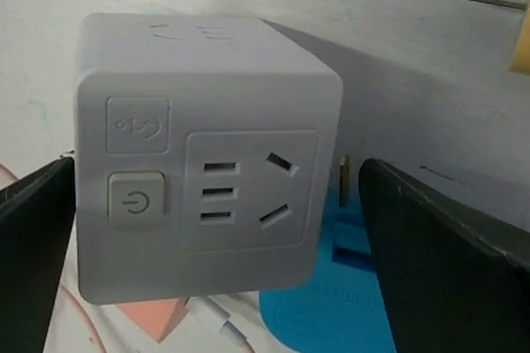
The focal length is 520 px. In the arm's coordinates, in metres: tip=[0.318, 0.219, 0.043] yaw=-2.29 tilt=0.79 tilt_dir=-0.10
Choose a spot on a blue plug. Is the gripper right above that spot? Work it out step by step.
Blue plug: pixel (336, 324)
Where the gripper would land: (217, 172)
Error right in the image ≈ 0.032 m
Error up in the image ≈ -0.053 m
Image right, in the arm's axes = (cos(yaw), sin(yaw)) = (cos(-2.29), sin(-2.29)) = (-0.659, -0.752)
Image up, in the arm's axes = (-sin(yaw), cos(yaw)) = (0.752, -0.659)
Move = error right * image right + error up * image up = 0.032 * (-0.659, -0.752) + (-0.053) * (0.752, -0.659) = (-0.061, 0.011) m
Target = tip + move = (0.318, 0.219) + (-0.061, 0.011) = (0.257, 0.230) m
Distance to move = sqrt((-0.061)^2 + 0.011^2) = 0.062 m
Lined up (within 0.02 m)? 0.062 >= 0.02, so no
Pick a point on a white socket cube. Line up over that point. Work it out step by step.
White socket cube: pixel (186, 89)
Where the gripper would land: (217, 172)
Error right in the image ≈ 0.013 m, ignoring height (the point only appears left of the landing spot because of the viewpoint)
Error up in the image ≈ 0.032 m
Image right, in the arm's axes = (cos(yaw), sin(yaw)) = (cos(-2.29), sin(-2.29)) = (-0.659, -0.752)
Image up, in the arm's axes = (-sin(yaw), cos(yaw)) = (0.752, -0.659)
Move = error right * image right + error up * image up = 0.013 * (-0.659, -0.752) + 0.032 * (0.752, -0.659) = (0.015, -0.031) m
Target = tip + move = (0.318, 0.219) + (0.015, -0.031) = (0.333, 0.188) m
Distance to move = sqrt(0.015^2 + (-0.031)^2) = 0.034 m
Already lined up (within 0.02 m)? 0.034 >= 0.02, so no
